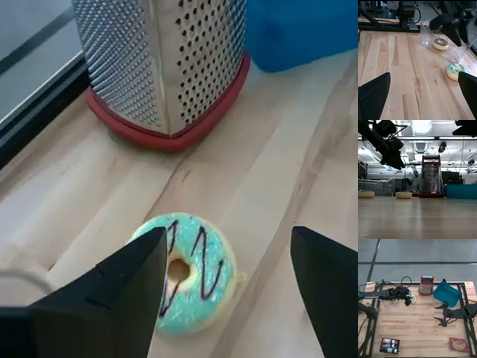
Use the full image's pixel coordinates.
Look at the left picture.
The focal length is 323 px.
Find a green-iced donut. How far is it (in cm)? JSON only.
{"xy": [187, 271], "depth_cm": 22.1}
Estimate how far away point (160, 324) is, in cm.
20.2
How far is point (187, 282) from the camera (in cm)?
21.2
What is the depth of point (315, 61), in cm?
35.3
